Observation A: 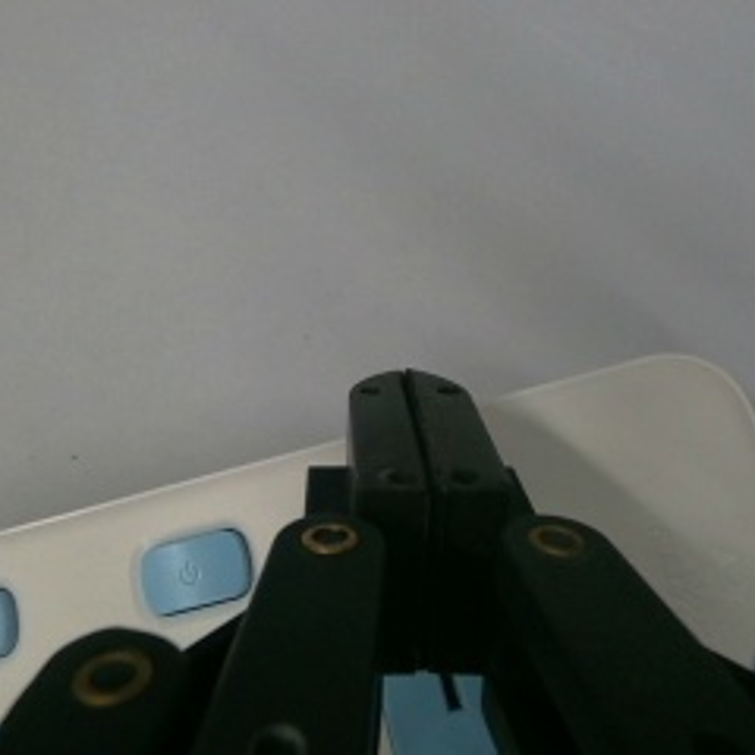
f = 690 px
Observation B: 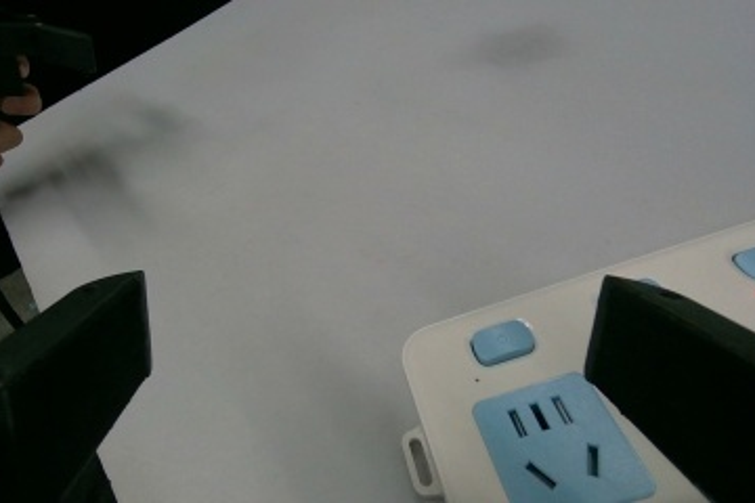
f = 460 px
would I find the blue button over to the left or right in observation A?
left
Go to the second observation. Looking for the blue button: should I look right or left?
right
